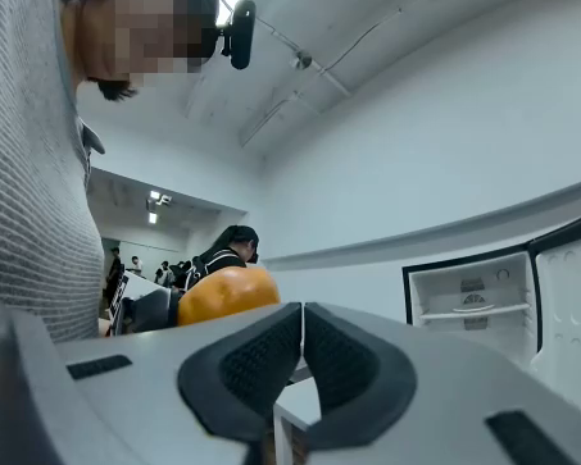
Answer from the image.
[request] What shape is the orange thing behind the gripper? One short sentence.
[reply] It's rounded, like a fruit.
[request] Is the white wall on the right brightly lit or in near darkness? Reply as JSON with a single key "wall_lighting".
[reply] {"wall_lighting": "brightly lit"}
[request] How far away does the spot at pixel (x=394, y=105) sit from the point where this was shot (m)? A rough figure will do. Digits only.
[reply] 1.3
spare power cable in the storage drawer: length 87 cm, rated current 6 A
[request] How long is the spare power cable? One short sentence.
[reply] The spare power cable is 87 cm long.
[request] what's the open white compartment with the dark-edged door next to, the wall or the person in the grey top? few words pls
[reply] Next to the wall
